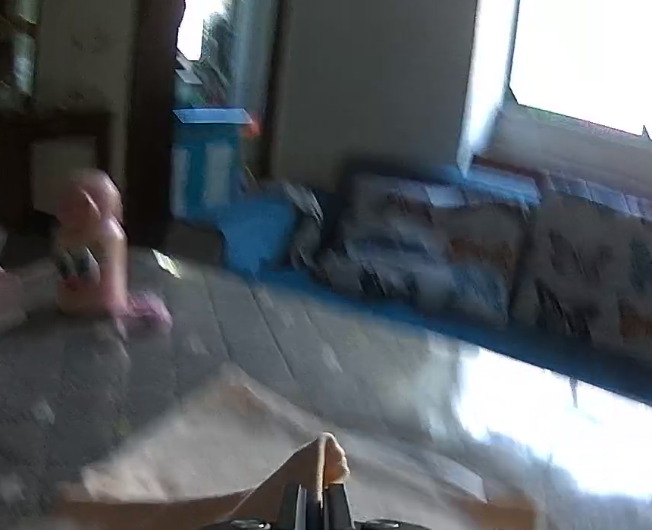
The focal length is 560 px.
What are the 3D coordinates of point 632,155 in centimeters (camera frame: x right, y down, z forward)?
(138.6, -55.2, 228.4)

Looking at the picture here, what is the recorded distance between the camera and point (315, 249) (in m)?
1.921

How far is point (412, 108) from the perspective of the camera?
2.088 meters

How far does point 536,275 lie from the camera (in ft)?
5.715

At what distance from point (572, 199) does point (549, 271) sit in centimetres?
25.3

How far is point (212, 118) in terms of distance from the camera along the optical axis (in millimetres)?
3549

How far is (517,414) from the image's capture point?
0.518m

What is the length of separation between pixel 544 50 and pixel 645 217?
4.156 ft

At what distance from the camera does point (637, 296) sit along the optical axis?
158.3cm

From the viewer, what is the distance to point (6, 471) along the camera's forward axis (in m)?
0.340

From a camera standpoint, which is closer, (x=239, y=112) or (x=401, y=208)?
(x=401, y=208)

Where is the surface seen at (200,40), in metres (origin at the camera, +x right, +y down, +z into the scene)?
(-0.906, -1.705, 3.927)

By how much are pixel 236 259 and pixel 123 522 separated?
1.327 meters

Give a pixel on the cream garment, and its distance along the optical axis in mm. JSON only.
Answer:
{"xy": [235, 436], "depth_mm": 424}

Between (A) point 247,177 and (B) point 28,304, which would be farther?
(A) point 247,177

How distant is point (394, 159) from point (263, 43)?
8.894 feet

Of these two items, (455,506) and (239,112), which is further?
(239,112)

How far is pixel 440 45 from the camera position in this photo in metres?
1.991
